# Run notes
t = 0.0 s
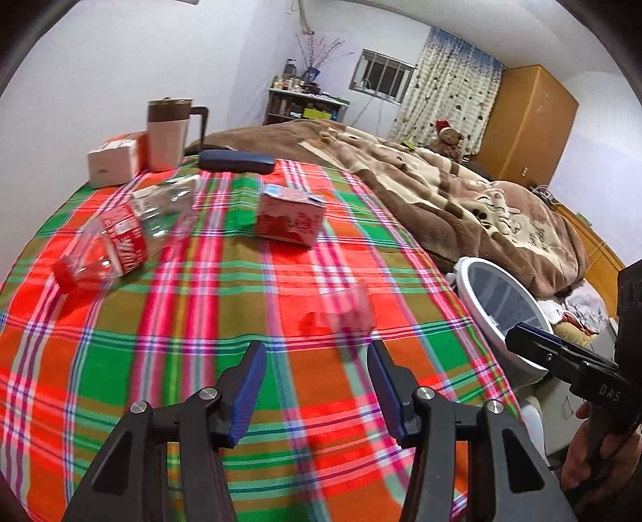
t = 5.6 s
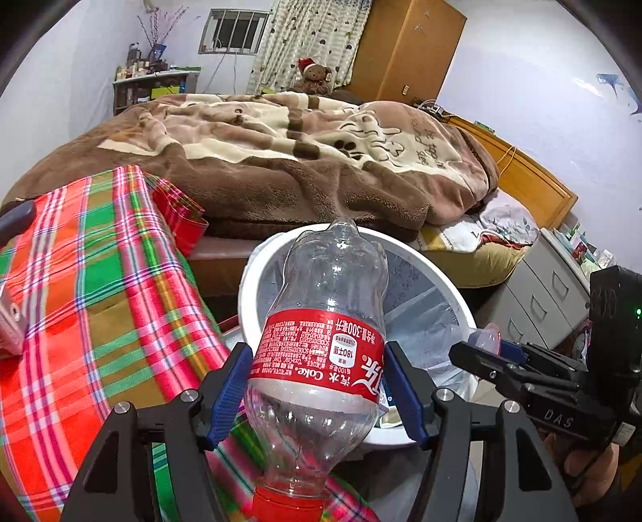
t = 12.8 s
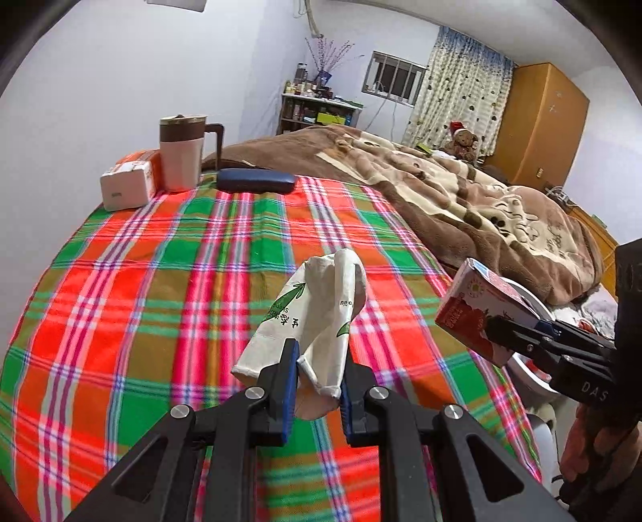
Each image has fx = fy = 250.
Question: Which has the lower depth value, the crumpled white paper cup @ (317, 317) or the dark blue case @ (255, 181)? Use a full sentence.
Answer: From the camera's viewpoint, the closer of the crumpled white paper cup @ (317, 317) and the dark blue case @ (255, 181) is the crumpled white paper cup.

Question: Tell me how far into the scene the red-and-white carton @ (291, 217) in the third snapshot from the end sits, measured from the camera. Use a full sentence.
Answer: The distance between the lens and the red-and-white carton @ (291, 217) in the third snapshot from the end is 10.0in.

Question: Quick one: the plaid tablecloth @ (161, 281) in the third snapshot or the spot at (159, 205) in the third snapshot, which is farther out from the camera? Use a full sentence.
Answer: Depth comparison of the spot at (159, 205) in the third snapshot and the plaid tablecloth @ (161, 281) in the third snapshot: the farther is the spot at (159, 205) in the third snapshot.

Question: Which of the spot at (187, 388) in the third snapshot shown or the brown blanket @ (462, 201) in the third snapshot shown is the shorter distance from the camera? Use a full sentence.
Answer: Comparing the spot at (187, 388) in the third snapshot shown with the brown blanket @ (462, 201) in the third snapshot shown, the nearer to the camera is the spot at (187, 388) in the third snapshot shown.

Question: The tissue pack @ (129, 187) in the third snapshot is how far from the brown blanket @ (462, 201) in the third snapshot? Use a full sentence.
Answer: The real-world distance between the brown blanket @ (462, 201) in the third snapshot and the tissue pack @ (129, 187) in the third snapshot is approximately 42.0in.

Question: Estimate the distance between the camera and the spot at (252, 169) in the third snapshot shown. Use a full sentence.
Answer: Seen from the camera, the spot at (252, 169) in the third snapshot shown lies at a depth of 16.5in.

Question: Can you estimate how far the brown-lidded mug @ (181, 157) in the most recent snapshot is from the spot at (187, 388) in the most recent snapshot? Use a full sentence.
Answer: distance from the spot at (187, 388) in the most recent snapshot to the brown-lidded mug @ (181, 157) in the most recent snapshot is roughly 14.3in

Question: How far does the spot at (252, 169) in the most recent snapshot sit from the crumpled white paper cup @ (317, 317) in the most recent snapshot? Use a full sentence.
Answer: Going straight from the crumpled white paper cup @ (317, 317) in the most recent snapshot to the spot at (252, 169) in the most recent snapshot covers 15.7in.

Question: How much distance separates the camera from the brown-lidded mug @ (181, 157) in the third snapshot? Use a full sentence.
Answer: From where the picture was taken, the brown-lidded mug @ (181, 157) in the third snapshot is about 13.0in away.

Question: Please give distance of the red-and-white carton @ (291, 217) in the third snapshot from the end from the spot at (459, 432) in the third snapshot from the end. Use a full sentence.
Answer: The 3D distance between the red-and-white carton @ (291, 217) in the third snapshot from the end and the spot at (459, 432) in the third snapshot from the end comes to 9.4in.

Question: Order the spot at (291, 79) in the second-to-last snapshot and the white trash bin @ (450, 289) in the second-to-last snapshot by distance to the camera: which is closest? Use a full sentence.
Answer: Of the spot at (291, 79) in the second-to-last snapshot and the white trash bin @ (450, 289) in the second-to-last snapshot, the one in front from the camera's view is the white trash bin @ (450, 289) in the second-to-last snapshot.

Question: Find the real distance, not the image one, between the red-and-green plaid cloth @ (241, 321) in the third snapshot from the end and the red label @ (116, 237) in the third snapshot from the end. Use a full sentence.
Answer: The distance of the red-and-green plaid cloth @ (241, 321) in the third snapshot from the end from the red label @ (116, 237) in the third snapshot from the end is about 4.9in.

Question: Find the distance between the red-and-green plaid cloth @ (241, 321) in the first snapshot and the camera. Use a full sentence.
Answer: The estimated depth of the red-and-green plaid cloth @ (241, 321) in the first snapshot from the camera is 7.2in.

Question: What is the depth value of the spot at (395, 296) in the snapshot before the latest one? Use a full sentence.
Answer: The distance between the lens and the spot at (395, 296) in the snapshot before the latest one is 12.9in.

